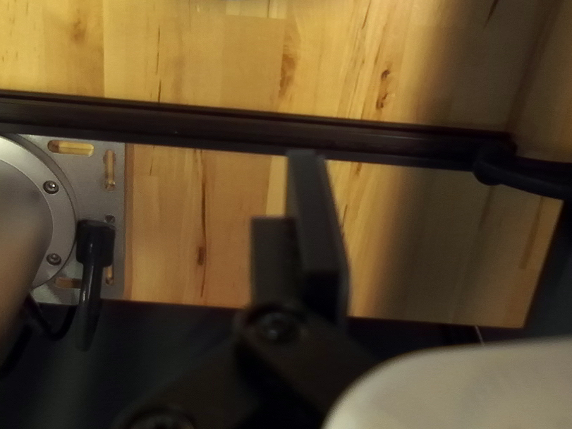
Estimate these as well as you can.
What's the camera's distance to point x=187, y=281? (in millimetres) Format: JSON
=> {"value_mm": 521}
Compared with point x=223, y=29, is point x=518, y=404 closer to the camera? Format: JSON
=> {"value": true}
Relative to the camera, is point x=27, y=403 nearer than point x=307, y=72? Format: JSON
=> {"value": false}
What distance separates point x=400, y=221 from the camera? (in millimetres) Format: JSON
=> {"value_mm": 498}
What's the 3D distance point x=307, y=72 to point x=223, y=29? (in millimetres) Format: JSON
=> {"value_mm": 55}
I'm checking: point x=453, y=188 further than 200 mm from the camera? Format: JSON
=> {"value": true}
